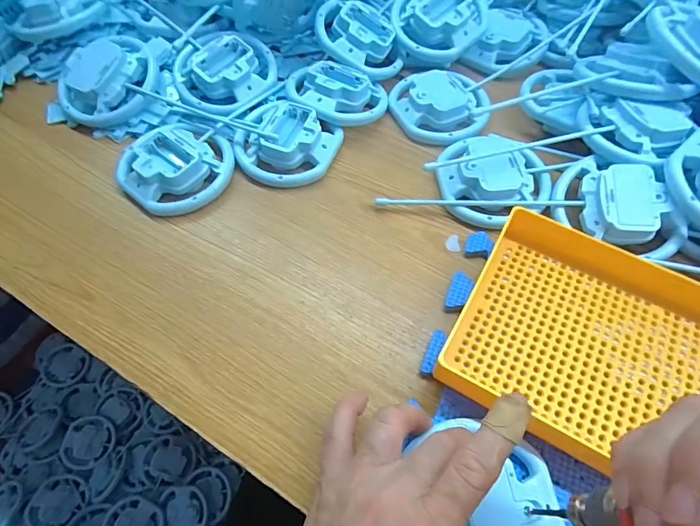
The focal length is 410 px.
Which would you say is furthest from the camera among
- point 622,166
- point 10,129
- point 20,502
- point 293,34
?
point 20,502

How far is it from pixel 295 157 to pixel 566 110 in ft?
0.889

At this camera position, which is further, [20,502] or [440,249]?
[20,502]

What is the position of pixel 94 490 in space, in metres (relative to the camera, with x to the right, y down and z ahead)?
(-0.519, 0.462, 0.843)

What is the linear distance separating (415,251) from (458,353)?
10.3 cm

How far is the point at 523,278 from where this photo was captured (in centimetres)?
32.2

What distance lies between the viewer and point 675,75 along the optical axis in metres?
0.365

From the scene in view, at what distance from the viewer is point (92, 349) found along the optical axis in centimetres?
30.9

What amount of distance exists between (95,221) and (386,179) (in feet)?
0.885

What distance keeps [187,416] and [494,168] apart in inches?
12.54

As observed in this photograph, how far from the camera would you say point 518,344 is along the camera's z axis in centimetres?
29.3

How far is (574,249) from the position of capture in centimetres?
31.7

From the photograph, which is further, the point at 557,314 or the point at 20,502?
the point at 20,502

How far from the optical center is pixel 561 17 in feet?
1.626

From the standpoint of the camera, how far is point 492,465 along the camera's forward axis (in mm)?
192

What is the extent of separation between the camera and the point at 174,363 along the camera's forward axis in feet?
0.995

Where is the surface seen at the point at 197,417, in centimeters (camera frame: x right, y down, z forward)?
(-10.4, 10.5, 28.2)

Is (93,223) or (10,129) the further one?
(10,129)

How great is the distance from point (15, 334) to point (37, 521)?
45.8cm

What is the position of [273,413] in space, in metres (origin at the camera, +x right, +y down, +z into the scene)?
(-0.052, 0.103, 0.283)

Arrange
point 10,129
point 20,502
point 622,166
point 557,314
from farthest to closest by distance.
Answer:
point 20,502 > point 10,129 > point 622,166 > point 557,314

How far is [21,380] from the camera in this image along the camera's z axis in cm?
105.2

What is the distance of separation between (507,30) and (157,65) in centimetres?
39.7
